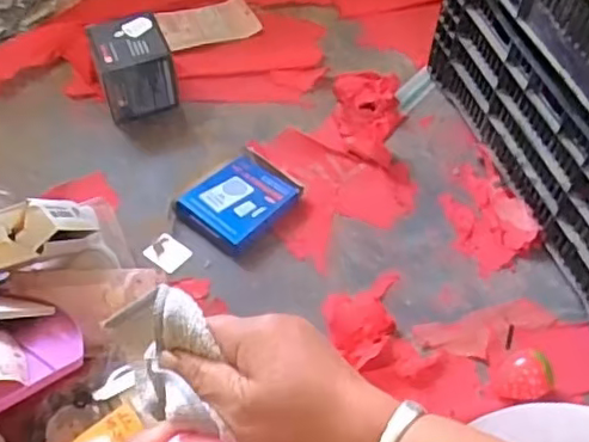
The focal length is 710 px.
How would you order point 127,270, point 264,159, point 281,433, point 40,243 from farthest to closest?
1. point 264,159
2. point 127,270
3. point 40,243
4. point 281,433

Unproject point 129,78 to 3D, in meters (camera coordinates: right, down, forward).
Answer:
(-0.253, -0.219, 1.083)

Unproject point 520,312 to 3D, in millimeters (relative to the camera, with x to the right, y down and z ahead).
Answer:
(302, 122, 943)

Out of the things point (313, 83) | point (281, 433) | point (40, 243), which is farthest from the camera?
point (313, 83)

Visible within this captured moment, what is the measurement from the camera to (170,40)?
1237 mm

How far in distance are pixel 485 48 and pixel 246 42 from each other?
0.431m

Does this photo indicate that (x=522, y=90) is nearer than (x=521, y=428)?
No

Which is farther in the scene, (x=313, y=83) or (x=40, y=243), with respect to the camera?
(x=313, y=83)

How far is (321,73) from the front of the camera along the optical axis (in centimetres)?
120.0

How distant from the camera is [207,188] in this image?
3.351 ft

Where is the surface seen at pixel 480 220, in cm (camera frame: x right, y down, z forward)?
(27.4, -0.1, 104.0)

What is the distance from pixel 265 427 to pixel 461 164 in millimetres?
863

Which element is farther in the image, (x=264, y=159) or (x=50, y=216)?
(x=264, y=159)

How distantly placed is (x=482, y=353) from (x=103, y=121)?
2.237 feet

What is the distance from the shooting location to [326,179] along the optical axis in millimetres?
1064

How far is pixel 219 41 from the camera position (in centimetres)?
125.3

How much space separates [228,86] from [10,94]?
36.0 cm

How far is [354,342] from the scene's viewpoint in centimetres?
89.2

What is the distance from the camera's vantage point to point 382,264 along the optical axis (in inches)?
39.23

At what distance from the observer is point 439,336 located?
914 millimetres

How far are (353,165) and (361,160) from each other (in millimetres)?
15

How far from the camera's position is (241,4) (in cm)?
132.6

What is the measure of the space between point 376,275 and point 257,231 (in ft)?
0.585
